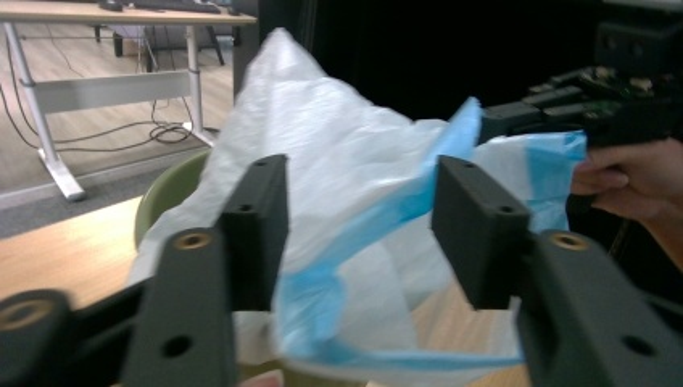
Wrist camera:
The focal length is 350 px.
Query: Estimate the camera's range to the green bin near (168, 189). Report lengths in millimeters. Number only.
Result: 255
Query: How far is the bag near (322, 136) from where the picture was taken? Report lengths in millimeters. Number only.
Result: 162
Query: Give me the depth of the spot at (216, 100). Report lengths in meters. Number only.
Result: 2.603
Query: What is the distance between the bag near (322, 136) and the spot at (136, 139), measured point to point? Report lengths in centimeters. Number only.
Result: 215.5
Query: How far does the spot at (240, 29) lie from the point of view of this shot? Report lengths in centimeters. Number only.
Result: 189.0
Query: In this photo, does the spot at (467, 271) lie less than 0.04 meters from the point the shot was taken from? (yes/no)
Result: no
